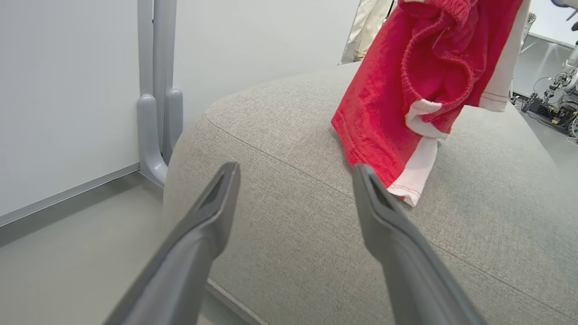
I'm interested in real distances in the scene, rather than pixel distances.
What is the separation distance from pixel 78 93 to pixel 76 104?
0.018 m

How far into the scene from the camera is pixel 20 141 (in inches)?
15.93

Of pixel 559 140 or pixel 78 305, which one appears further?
pixel 559 140

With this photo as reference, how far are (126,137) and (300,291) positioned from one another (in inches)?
18.25

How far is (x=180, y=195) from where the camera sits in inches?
14.36

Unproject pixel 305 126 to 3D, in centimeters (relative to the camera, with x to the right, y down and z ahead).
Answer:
(2.0, -4.3, 33.6)

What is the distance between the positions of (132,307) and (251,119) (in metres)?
0.299

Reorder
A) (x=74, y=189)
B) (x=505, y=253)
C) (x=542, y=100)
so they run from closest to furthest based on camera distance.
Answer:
(x=505, y=253)
(x=74, y=189)
(x=542, y=100)

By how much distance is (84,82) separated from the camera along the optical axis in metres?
0.445

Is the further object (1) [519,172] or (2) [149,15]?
(2) [149,15]

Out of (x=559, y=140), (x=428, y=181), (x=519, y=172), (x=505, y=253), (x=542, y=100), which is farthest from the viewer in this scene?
(x=542, y=100)

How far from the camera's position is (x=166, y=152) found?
65.3 centimetres

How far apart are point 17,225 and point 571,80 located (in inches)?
129.05

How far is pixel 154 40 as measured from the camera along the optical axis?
20.91 inches

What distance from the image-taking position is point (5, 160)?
39.8 centimetres

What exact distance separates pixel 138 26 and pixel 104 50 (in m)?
0.073

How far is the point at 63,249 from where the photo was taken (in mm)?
486

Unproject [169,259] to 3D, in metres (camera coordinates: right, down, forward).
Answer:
(-0.028, 0.023, 0.067)

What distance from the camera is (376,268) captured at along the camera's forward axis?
0.260m

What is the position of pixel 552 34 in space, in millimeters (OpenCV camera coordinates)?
(2487, -1203, 2526)

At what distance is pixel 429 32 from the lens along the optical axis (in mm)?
249

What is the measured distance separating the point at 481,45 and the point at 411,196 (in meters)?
0.155

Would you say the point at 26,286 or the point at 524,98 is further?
the point at 524,98
